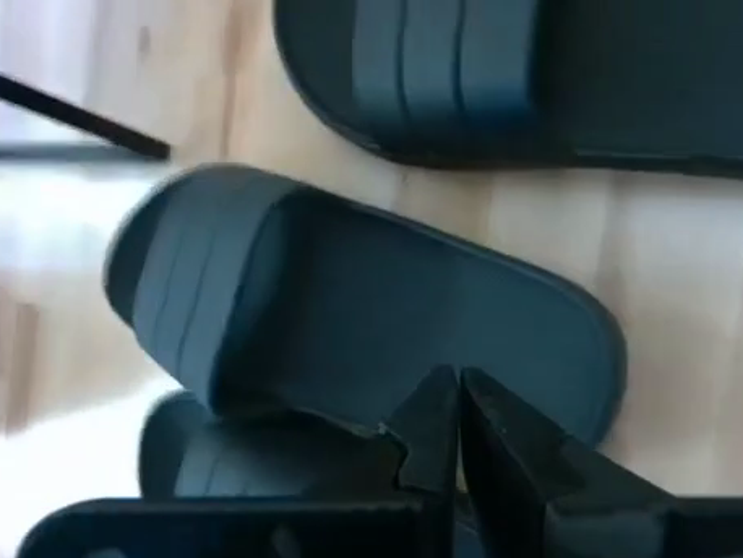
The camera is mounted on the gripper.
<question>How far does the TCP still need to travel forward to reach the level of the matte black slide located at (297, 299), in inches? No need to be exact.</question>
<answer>4 in</answer>
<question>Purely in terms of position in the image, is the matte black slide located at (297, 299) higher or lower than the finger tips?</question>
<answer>higher</answer>
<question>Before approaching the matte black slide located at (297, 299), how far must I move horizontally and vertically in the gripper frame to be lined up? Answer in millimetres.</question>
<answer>left by 57 mm and down by 21 mm</answer>
